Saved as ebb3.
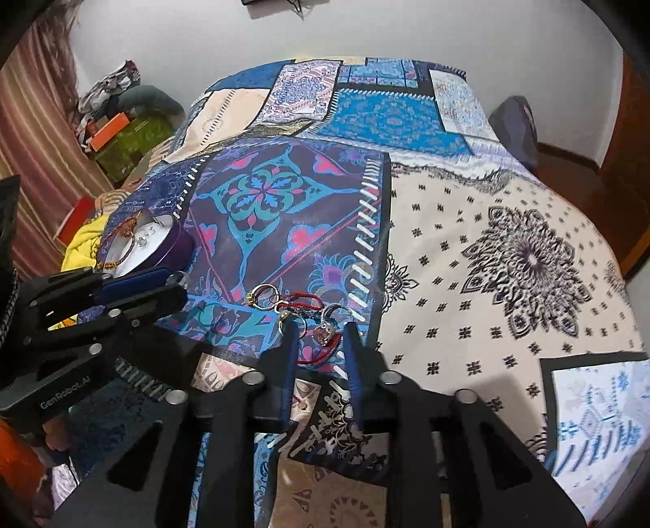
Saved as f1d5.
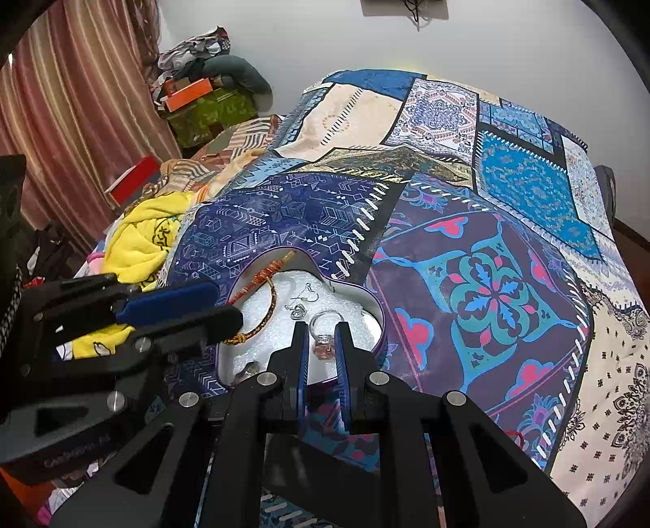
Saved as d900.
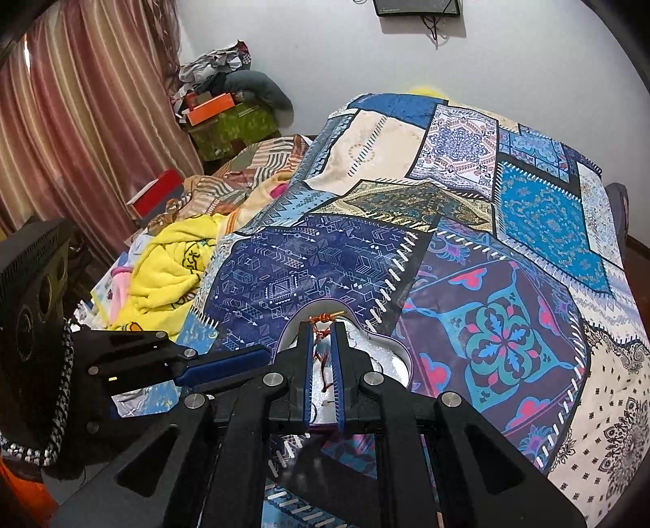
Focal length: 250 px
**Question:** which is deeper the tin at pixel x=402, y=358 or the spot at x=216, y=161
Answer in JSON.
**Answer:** {"answer": "spot at x=216, y=161"}

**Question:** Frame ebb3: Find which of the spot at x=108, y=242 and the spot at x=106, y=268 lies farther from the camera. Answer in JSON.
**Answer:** {"answer": "spot at x=108, y=242"}

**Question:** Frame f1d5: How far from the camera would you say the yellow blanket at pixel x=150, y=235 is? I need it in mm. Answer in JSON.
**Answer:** {"answer_mm": 388}

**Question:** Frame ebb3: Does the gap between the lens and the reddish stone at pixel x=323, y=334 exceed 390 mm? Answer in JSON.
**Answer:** {"answer": false}

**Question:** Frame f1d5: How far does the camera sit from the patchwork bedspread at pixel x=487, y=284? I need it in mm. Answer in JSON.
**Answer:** {"answer_mm": 143}

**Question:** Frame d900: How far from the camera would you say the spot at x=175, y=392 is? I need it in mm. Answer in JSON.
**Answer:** {"answer_mm": 201}

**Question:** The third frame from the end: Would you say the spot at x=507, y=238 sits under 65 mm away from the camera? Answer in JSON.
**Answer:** {"answer": false}

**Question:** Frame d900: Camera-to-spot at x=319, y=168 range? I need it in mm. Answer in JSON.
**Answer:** {"answer_mm": 464}

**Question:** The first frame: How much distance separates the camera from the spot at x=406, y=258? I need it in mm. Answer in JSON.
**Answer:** {"answer_mm": 162}

